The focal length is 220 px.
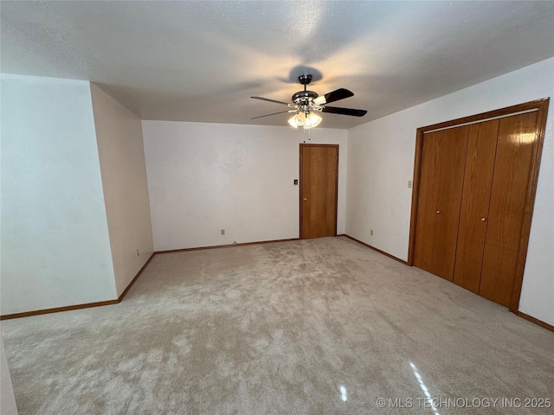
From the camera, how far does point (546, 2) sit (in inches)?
49.3

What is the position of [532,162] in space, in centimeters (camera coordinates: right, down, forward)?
(234, -41, 204)

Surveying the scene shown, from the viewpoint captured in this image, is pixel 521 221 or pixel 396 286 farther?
pixel 396 286

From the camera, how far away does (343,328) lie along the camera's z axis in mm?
2051

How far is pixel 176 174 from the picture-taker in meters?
3.95

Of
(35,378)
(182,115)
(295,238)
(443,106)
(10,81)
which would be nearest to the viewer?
(35,378)

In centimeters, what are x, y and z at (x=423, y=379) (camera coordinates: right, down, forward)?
(101, 119, 152)

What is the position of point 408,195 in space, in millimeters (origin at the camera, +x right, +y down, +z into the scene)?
(1987, -177, 3363)

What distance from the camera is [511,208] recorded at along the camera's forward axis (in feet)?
7.32

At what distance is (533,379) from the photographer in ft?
4.93

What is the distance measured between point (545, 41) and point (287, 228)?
3887 millimetres

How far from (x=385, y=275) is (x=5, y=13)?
4.11 m

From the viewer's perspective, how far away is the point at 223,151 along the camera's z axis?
13.5ft

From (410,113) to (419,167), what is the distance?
2.59 ft

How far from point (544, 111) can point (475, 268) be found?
1677 millimetres

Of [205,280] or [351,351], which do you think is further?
[205,280]

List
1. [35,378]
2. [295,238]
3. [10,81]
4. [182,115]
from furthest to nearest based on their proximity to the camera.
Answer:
[295,238]
[182,115]
[10,81]
[35,378]

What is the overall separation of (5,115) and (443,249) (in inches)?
196

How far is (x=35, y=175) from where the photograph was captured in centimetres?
214

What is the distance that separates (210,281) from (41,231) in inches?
71.6

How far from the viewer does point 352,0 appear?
3.95 ft

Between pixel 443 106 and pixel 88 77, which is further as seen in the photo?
pixel 443 106

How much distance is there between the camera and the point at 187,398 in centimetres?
143
